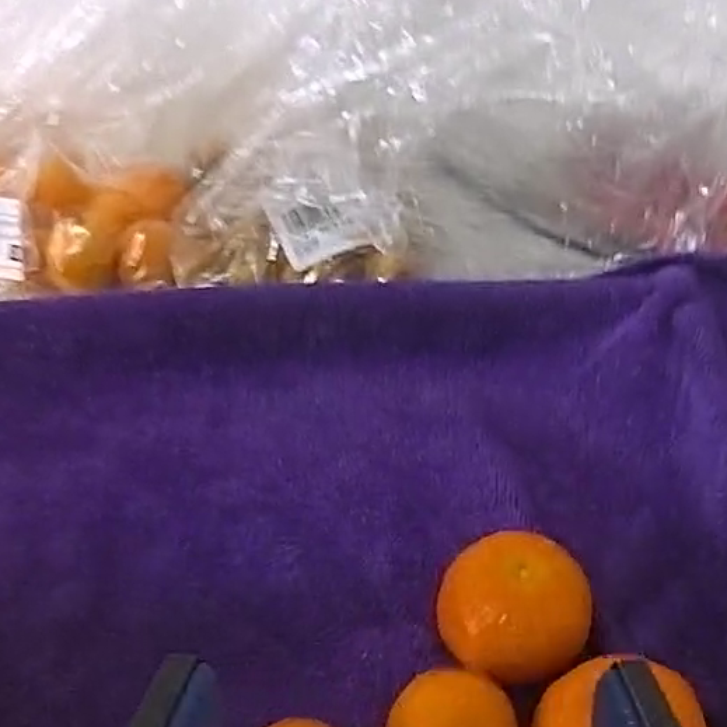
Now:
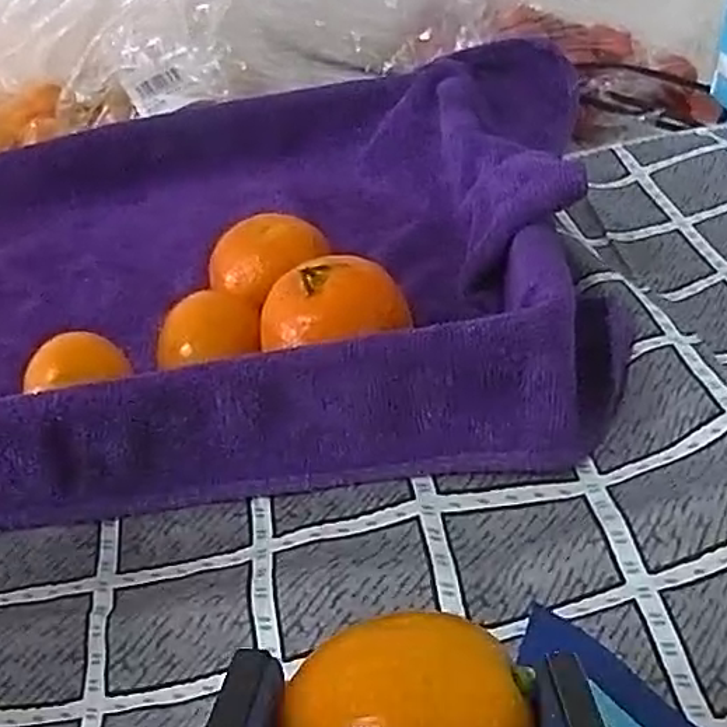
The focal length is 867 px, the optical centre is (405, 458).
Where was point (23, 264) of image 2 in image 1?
[145, 468]
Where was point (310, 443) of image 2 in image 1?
out of view
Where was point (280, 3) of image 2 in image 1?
[477, 145]
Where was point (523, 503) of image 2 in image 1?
out of view
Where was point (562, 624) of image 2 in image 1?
out of view
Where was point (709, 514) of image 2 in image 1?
out of view
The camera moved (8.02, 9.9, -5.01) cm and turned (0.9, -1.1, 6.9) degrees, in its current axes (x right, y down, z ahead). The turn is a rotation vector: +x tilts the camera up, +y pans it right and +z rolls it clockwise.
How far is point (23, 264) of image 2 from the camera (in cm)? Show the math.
In image 1: (145, 468)
Lens distortion: too large to triangulate
Depth: about 33.1 cm
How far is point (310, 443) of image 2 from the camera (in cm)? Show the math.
In image 1: out of view, so can't triangulate
Depth: about 21.4 cm
